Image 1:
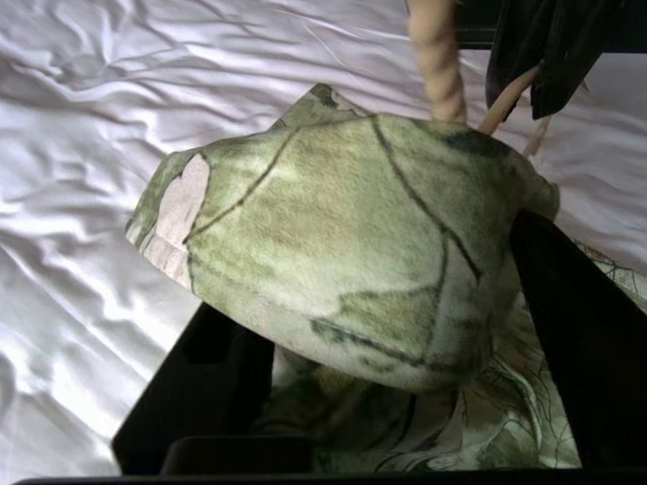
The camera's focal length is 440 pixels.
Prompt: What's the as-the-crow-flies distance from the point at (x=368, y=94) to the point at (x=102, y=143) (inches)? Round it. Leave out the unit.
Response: 10

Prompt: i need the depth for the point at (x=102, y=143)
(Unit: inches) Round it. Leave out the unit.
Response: 15

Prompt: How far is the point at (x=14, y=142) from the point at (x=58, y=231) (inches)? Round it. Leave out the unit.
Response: 4

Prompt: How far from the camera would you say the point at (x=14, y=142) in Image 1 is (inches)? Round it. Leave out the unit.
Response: 15

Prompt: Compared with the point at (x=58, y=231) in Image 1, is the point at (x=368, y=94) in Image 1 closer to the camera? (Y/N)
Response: N

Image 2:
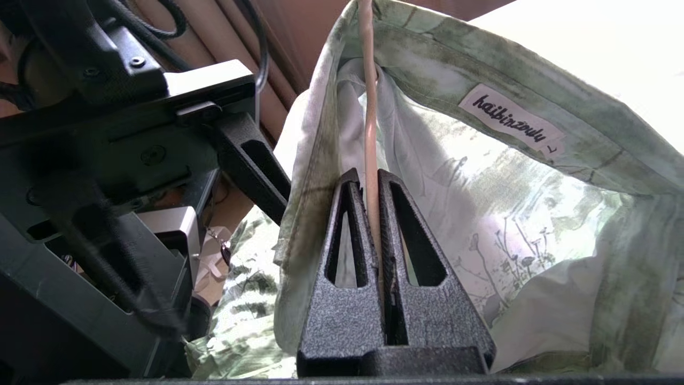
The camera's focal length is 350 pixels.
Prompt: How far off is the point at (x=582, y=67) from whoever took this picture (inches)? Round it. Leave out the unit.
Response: 18

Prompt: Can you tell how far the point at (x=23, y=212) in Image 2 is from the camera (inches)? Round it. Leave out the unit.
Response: 5

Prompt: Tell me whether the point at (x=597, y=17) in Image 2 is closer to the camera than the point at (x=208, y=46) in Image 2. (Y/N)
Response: Y

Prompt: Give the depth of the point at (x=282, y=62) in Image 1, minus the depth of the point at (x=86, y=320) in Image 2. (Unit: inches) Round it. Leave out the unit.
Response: 5

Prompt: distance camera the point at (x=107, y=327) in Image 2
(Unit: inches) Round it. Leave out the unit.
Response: 15

